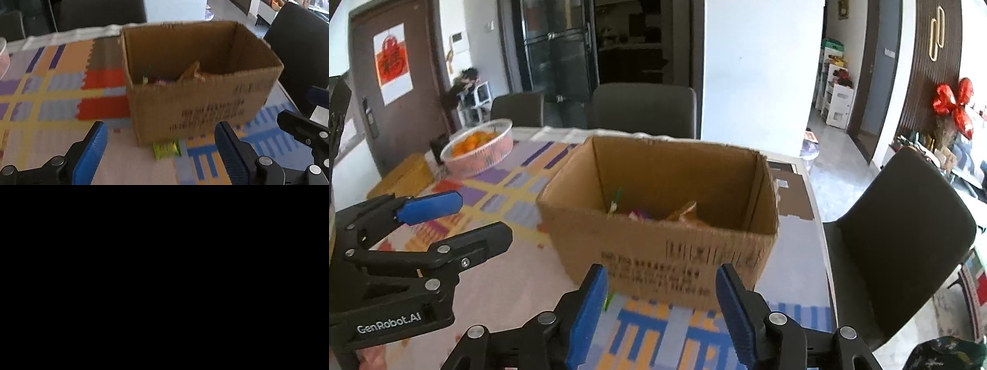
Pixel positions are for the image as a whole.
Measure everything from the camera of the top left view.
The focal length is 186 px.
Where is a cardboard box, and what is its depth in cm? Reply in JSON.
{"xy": [202, 79], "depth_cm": 21.4}
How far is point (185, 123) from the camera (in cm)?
27.1
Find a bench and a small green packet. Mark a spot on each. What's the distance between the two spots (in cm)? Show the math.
Bench: pixel (36, 100), depth ≈ 37.5 cm
Small green packet: pixel (167, 149), depth ≈ 29.0 cm
Offset in the image plane ≈ 31.7 cm
Depth offset = 37.5 − 29.0 = 8.5 cm
Straight-line distance = √(offset in the image plane² + depth offset²) = √(31.7² + 8.5²) = 32.8 cm
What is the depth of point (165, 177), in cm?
26.4
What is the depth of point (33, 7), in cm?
131.3
